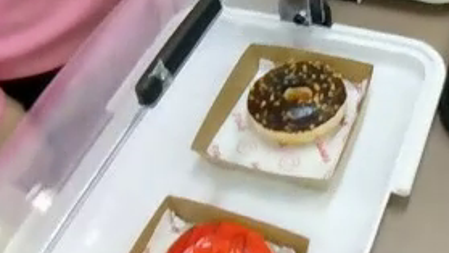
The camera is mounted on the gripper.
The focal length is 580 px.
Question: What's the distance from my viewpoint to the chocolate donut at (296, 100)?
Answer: In this image, the depth of the chocolate donut at (296, 100) is roughly 53.3 cm.

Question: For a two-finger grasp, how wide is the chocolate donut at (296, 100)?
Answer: From the image, the width of the chocolate donut at (296, 100) is estimated at 9.1 cm.

